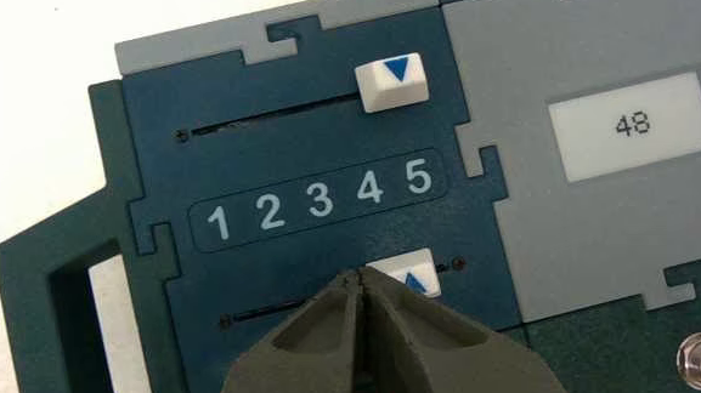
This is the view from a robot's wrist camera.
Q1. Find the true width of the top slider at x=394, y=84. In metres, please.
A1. 0.019 metres

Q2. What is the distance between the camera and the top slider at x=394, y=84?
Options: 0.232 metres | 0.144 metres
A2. 0.144 metres

